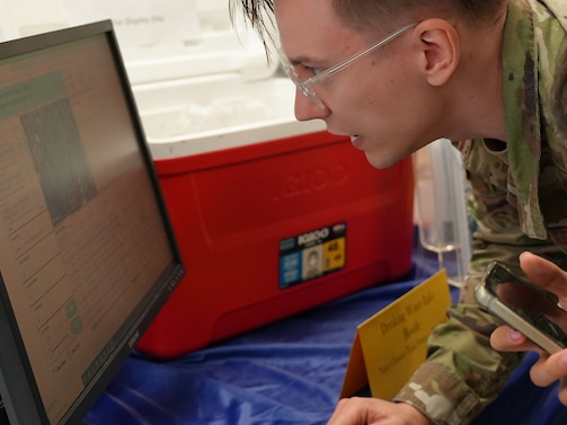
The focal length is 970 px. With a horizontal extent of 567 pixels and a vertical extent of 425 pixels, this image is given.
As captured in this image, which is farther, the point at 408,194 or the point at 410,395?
the point at 408,194

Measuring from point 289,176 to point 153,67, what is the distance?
0.40 meters

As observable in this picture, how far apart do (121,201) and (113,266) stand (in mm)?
95

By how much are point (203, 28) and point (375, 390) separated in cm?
88

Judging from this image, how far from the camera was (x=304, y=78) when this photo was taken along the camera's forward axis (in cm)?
95

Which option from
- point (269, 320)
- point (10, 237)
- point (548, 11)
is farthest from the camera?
point (269, 320)

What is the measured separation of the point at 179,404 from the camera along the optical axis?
106 cm

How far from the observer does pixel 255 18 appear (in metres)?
1.01

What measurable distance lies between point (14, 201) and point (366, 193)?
0.74m

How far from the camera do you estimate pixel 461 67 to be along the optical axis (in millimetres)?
949

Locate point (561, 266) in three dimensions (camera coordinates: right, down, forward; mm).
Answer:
(326, 63, 1179)

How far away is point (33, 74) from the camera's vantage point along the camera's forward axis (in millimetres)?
844

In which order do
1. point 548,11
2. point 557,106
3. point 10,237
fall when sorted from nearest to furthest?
1. point 557,106
2. point 10,237
3. point 548,11

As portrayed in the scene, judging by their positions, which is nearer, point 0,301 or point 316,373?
point 0,301

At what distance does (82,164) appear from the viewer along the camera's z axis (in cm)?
92

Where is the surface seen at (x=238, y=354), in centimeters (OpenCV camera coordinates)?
(-6, 17, 120)

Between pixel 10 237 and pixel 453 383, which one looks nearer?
pixel 10 237

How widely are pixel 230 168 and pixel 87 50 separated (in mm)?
278

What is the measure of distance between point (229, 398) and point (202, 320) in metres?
0.16

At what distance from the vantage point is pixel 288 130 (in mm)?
1273

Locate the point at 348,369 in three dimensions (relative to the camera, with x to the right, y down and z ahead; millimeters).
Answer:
(66, 161, 1016)

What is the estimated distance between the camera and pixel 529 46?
3.14 ft

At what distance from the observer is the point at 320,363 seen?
1.16m
